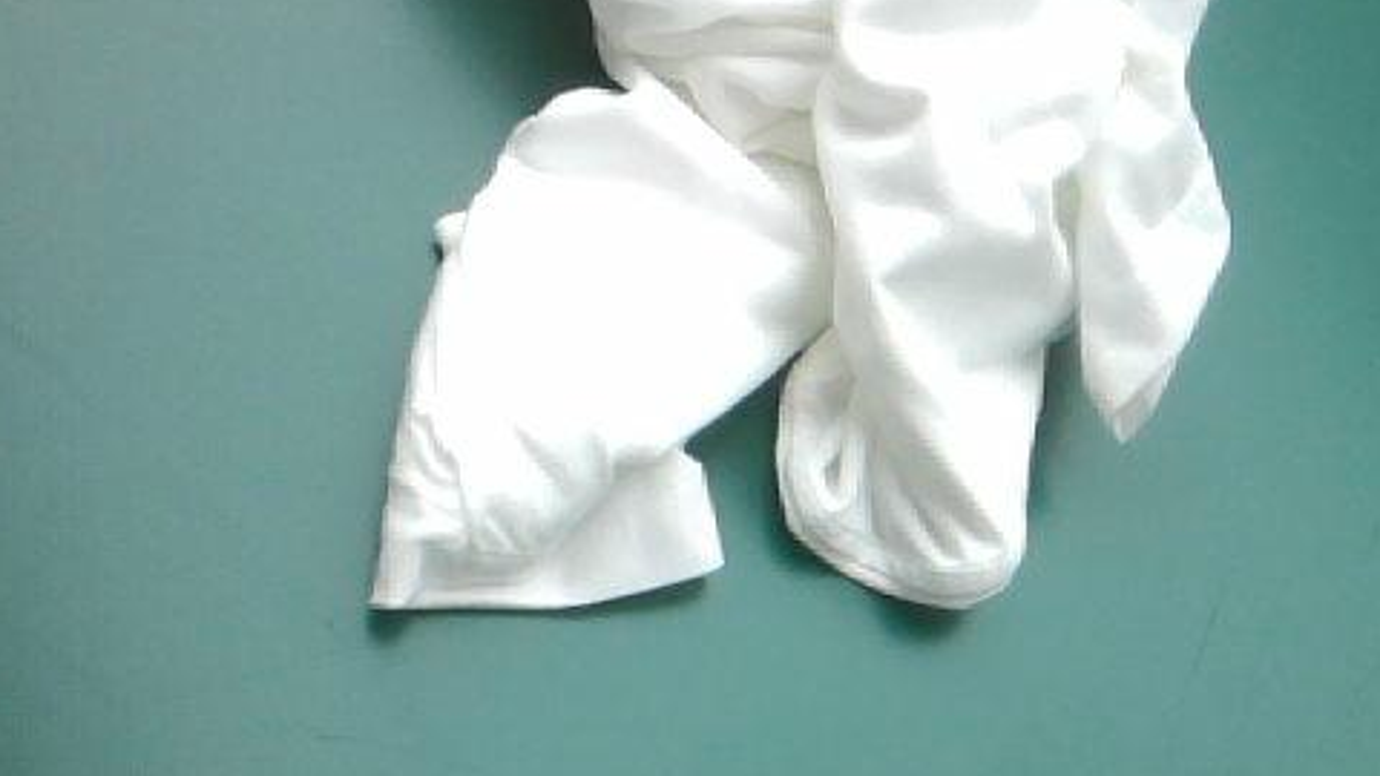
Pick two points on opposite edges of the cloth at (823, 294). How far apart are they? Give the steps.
Physical size ≈ 17.4 cm
Edges: (435, 294), (1206, 294)
Size in the image = 1206 - 435 = 771 px
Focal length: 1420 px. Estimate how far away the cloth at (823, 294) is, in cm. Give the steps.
Depth = focal length × physical size / size in the image = 1420 × 17.4 / 771 = 32.0 cm
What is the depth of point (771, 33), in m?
0.332
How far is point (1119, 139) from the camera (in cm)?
31.6
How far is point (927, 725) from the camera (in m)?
0.310
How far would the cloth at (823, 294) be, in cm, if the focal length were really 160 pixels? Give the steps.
Depth = focal length × physical size / size in the image = 160 × 17.4 / 771 = 3.6 cm
